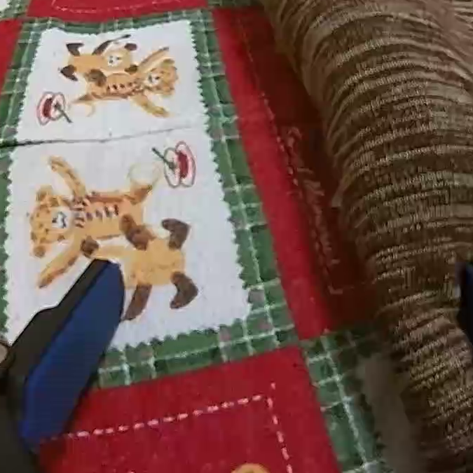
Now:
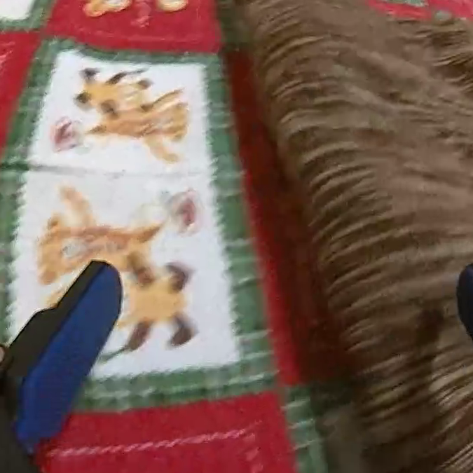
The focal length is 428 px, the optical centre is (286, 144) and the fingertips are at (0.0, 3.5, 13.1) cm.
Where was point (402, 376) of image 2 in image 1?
[432, 312]
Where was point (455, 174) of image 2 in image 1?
out of view
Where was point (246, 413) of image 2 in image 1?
[261, 375]
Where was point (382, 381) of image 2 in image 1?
[411, 318]
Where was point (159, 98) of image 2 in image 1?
[145, 59]
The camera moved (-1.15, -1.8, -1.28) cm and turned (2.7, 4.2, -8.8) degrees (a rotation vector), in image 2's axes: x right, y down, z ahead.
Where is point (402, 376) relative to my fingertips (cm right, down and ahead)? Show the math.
Match in image 1: (432, 312)
Lens distortion: too large to triangulate
Depth ≈ 11.4 cm
Right of the camera ≈ 3.6 cm
Down from the camera ≈ 7.1 cm
Offset = (right, down, depth) − fingertips = (3.6, 7.1, 11.4) − (0.0, 3.5, 13.1) = (3.6, 3.6, -1.7) cm
Between the fingers? no
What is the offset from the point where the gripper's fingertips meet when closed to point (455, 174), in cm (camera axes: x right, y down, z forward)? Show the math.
Match in image 1: out of view, so can't triangulate
Depth ≈ 16.9 cm
Right of the camera ≈ 7.1 cm
Down from the camera ≈ 1.2 cm
Offset = (right, down, depth) − fingertips = (7.1, 1.2, 16.9) − (0.0, 3.5, 13.1) = (7.1, -2.3, 3.8) cm
Between the fingers? no
